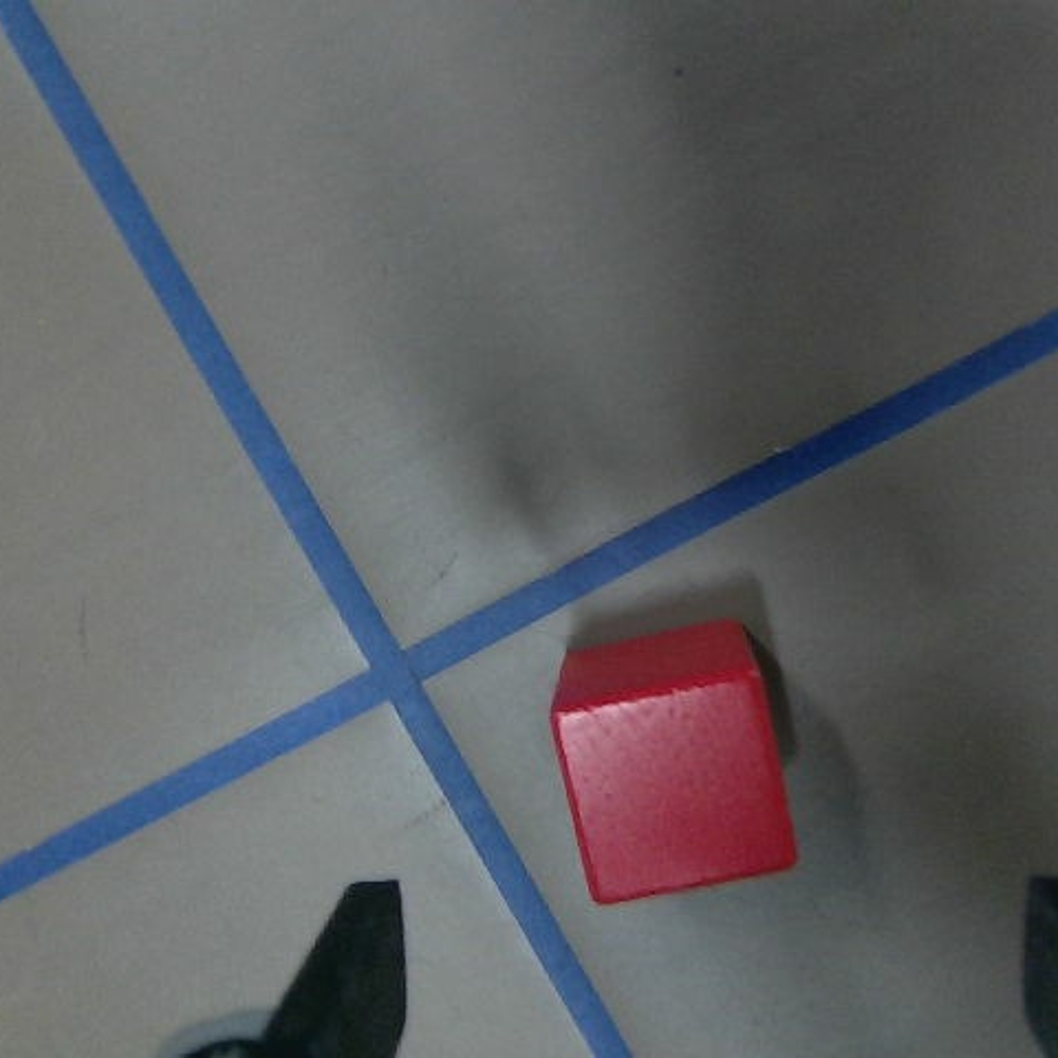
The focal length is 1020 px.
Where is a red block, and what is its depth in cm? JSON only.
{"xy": [664, 728], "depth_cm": 22.7}
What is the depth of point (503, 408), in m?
0.27
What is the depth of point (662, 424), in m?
0.27
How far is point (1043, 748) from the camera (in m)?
0.28
